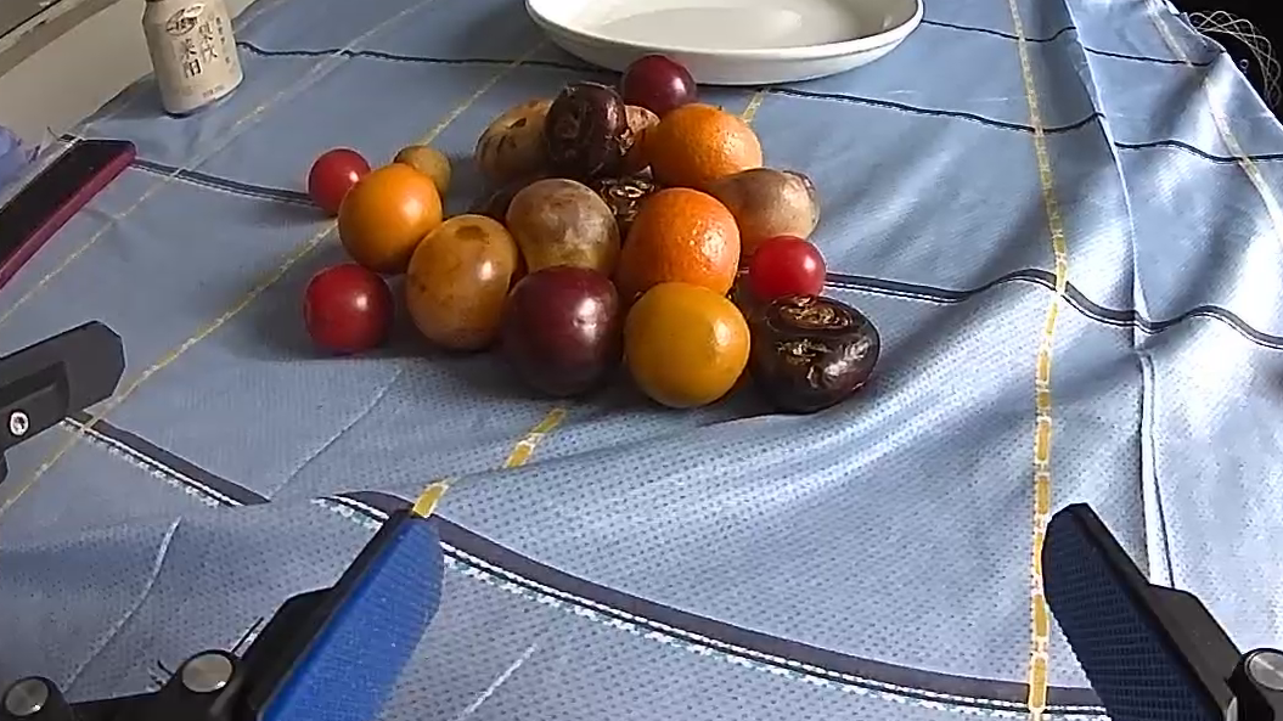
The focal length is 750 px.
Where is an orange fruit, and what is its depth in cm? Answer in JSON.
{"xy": [682, 333], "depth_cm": 21.6}
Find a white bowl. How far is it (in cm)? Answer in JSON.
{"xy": [737, 10], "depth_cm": 51.5}
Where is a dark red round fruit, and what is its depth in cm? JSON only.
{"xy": [345, 300], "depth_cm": 22.7}
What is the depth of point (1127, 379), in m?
0.237
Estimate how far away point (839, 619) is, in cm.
17.2
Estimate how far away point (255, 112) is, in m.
0.402
